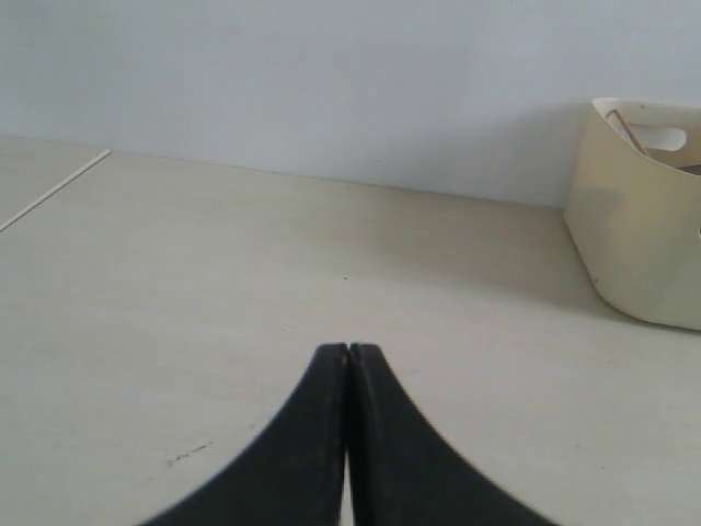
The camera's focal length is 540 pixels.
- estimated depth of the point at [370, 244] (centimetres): 56
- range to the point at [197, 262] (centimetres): 50
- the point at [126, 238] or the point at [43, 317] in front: point at [43, 317]
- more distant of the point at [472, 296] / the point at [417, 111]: point at [417, 111]
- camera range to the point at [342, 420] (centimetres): 9
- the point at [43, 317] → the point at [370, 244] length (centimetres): 30
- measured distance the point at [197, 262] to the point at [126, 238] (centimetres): 8
